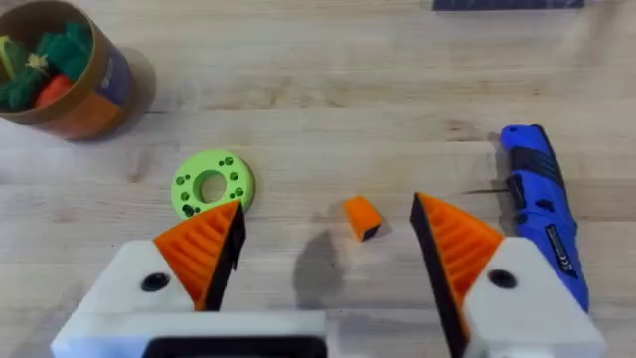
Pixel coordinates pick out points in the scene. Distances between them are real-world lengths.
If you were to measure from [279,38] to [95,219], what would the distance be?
31.2 cm

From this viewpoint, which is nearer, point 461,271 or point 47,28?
point 461,271

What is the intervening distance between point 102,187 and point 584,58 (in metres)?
0.59

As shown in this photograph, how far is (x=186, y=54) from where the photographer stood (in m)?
0.47

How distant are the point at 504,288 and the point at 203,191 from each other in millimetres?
360

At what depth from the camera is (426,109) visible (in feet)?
1.41

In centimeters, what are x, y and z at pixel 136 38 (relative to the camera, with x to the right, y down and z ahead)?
(-24.7, -18.1, 48.4)

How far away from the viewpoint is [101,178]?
0.43m

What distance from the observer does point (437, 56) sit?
0.45m

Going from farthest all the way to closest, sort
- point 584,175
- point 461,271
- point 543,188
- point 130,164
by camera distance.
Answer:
point 130,164 → point 584,175 → point 543,188 → point 461,271

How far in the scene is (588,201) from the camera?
1.277 feet

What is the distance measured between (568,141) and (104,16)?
609mm

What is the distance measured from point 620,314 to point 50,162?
65.1cm

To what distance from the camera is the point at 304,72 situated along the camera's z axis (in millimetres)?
454

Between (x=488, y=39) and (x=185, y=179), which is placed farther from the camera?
(x=488, y=39)

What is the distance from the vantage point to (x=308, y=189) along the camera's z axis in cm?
41.4

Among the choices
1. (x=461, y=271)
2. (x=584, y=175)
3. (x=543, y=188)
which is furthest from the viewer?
(x=584, y=175)

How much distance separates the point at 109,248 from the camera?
1.346 ft

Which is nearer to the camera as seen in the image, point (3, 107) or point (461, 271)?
point (461, 271)

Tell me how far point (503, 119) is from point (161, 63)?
429mm

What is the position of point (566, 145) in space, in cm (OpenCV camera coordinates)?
(27.4, -3.2, 40.7)

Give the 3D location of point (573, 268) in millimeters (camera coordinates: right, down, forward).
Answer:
(232, 87, 334)

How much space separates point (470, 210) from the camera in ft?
1.30
